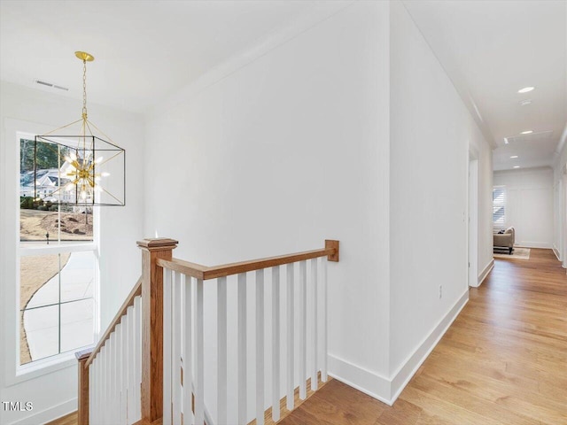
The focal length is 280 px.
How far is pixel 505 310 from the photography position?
3.15 meters

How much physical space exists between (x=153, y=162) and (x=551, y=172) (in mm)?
10757

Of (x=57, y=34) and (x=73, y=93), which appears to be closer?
(x=57, y=34)

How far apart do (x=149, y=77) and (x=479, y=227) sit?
497cm

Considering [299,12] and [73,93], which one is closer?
[299,12]

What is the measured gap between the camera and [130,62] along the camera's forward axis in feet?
8.87

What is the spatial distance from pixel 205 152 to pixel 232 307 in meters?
1.61

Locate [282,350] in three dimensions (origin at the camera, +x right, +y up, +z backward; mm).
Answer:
(-10, -1067, -2193)

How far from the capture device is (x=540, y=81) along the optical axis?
299 cm

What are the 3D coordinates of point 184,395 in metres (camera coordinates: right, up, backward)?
(-0.42, -0.78, -1.21)

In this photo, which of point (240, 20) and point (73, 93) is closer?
point (240, 20)

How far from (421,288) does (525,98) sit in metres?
3.00

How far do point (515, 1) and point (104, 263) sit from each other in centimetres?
477

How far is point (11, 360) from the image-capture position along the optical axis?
120 inches

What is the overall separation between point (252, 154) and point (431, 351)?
2165mm

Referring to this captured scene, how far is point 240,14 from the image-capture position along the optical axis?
2.05 m

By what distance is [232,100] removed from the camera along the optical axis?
2691 mm

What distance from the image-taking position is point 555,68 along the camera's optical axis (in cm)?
272

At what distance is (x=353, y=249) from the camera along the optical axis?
1.77 m

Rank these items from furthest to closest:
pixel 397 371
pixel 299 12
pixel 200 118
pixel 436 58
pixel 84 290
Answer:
pixel 84 290, pixel 200 118, pixel 436 58, pixel 299 12, pixel 397 371

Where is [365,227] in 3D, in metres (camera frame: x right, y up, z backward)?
(0.50, -0.09, -1.71)

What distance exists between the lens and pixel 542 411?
5.13 feet

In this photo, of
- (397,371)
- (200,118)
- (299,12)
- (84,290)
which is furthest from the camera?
(84,290)
